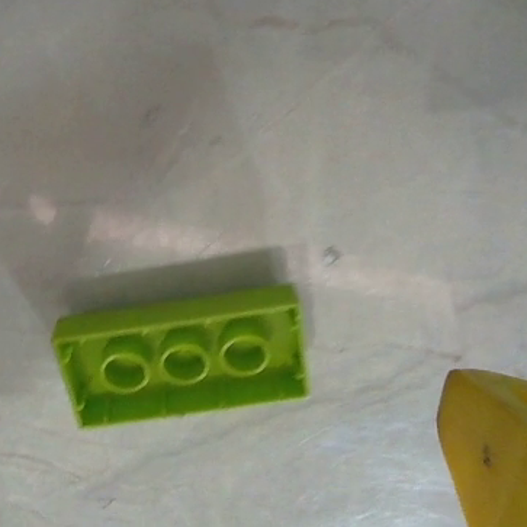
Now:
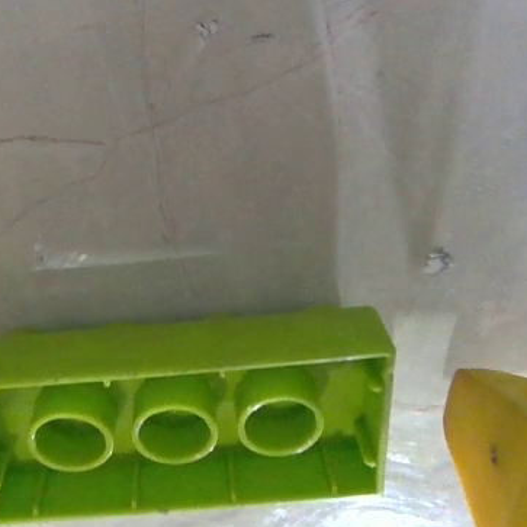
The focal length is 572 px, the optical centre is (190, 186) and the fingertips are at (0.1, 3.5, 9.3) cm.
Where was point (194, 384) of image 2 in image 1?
[194, 335]
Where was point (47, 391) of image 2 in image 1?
[111, 341]
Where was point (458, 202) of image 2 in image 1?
[335, 223]
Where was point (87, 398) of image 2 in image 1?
[132, 345]
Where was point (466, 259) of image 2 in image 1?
[347, 255]
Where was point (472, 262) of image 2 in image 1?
[351, 256]
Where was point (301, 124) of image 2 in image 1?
[241, 185]
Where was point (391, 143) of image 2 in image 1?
[292, 193]
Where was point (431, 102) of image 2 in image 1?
[312, 170]
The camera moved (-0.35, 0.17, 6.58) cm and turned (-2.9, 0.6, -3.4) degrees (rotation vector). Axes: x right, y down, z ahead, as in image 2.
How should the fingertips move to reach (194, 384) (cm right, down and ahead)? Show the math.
Same point in image 1: (194, 335)
Lens distortion: small
With the camera's turn undone = (194, 335) rotated by (2.9, -0.6, 3.4) degrees = (180, 304)
Disparity in y = 304 - 384 = -80 px
Pixels from centre = 304 - 186 = 118 px
Depth = (focal length · move down - pixels from centre · move ahead) / disparity = (572 · 0.17 - 118 · 6.58) / (-80) = (97.24 - 776.44) / (-80) = -679.2 / (-80) = 8.5 cm
Right of the camera = (x - centre x) · depth / focal length = (194 - 190) · 8.5 / 572 = 0.1 cm
Down from the camera = (y - centre y) · depth / focal length = (384 - 186) · 8.5 / 572 = 2.9 cm
From the fingertips = (right, down, depth) - fingertips = (0.1, 2.9, 8.5) - (0.1, 3.5, 9.3) = (0.0, -0.6, -0.8) cm
Between the fingers? yes
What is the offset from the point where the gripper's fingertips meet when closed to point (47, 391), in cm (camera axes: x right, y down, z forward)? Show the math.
Same point in image 1: (111, 341)
Lens distortion: small
With the camera's turn undone = (111, 341) rotated by (2.9, -0.6, 3.4) degrees = (98, 305)
Disparity in y = 305 - 391 = -86 px
Pixels from centre = 305 - 186 = 119 px
Depth = (focal length · move down - pixels from centre · move ahead) / disparity = (572 · 0.17 - 119 · 6.58) / (-86) = (97.24 - 783.02) / (-86) = -685.78 / (-86) = 8.0 cm
Right of the camera = (x - centre x) · depth / focal length = (47 - 190) · 8.0 / 572 = -2.0 cm
Down from the camera = (y - centre y) · depth / focal length = (391 - 186) · 8.0 / 572 = 2.9 cm
From the fingertips = (right, down, depth) - fingertips = (-2.0, 2.9, 8.0) - (0.1, 3.5, 9.3) = (-2.1, -0.6, -1.3) cm
Between the fingers? maybe
